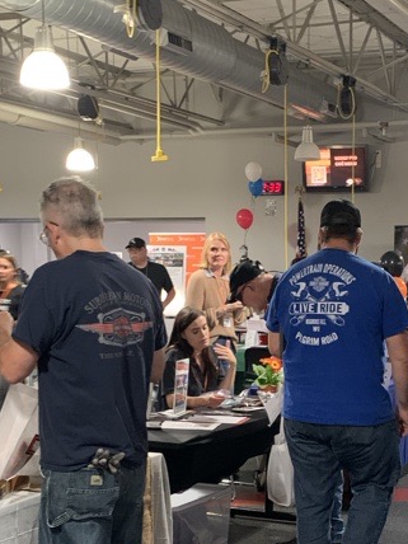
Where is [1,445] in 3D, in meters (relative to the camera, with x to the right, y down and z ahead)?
(-0.63, 0.54, 3.06)

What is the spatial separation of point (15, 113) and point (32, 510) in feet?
32.2

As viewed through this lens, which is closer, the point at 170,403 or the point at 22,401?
the point at 22,401

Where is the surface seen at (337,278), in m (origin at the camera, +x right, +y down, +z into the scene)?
(0.51, 0.03, 3.72)

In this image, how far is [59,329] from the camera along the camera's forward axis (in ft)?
9.30

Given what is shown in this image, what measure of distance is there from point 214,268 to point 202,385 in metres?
2.06

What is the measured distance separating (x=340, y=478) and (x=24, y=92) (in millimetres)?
9805

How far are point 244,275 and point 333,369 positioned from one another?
9.18ft

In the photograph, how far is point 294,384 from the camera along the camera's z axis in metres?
3.80

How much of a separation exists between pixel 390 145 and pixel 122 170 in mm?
4192

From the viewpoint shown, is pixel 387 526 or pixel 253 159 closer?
pixel 387 526

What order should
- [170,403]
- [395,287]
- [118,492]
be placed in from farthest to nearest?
[170,403], [395,287], [118,492]

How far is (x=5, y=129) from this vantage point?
1594 cm

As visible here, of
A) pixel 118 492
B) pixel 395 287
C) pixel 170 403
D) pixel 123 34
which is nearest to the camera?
pixel 118 492

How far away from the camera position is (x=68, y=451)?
283 centimetres

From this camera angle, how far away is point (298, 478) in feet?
12.5

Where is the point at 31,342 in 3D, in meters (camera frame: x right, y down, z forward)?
(-0.49, 0.20, 2.81)

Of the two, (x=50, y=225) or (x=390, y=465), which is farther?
(x=390, y=465)

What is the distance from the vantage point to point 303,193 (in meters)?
13.6

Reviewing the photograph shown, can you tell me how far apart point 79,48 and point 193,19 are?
365cm

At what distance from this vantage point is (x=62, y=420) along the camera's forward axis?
9.32ft

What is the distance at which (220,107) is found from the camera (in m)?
14.4

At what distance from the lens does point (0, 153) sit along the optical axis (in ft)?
52.2
